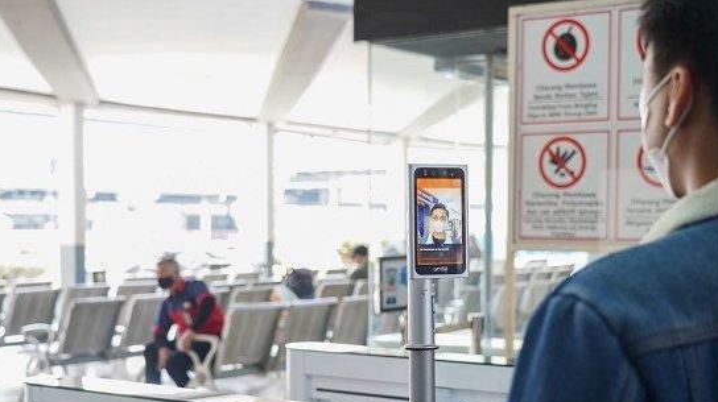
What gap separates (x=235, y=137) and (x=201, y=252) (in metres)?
2.14

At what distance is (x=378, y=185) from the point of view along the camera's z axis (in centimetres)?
721

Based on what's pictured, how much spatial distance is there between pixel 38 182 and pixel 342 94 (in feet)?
15.7

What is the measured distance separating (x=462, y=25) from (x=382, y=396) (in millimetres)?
2530

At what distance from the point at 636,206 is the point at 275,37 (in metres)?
9.13

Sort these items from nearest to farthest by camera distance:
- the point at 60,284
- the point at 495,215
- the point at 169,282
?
the point at 495,215, the point at 169,282, the point at 60,284

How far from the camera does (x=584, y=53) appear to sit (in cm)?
435

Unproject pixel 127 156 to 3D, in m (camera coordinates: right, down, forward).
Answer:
(-3.77, -0.73, 19.11)

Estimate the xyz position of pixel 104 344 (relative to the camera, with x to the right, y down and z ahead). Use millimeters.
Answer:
(-2076, 1176, 9602)

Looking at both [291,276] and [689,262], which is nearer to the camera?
[689,262]

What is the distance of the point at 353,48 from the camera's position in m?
13.8

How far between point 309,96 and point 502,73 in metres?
11.3

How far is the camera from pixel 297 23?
40.2ft

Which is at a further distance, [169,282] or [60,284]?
[60,284]

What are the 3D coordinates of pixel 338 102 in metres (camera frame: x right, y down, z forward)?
(-0.31, -1.51, 17.93)

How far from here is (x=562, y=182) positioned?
4.47m

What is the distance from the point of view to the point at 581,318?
88 centimetres

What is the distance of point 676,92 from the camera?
1.03m

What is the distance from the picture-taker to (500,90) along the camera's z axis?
6475 millimetres

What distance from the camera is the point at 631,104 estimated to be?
14.0ft

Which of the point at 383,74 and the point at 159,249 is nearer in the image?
the point at 383,74

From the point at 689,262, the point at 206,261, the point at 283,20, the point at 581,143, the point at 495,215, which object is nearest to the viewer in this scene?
the point at 689,262

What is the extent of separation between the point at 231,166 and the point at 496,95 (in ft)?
47.7
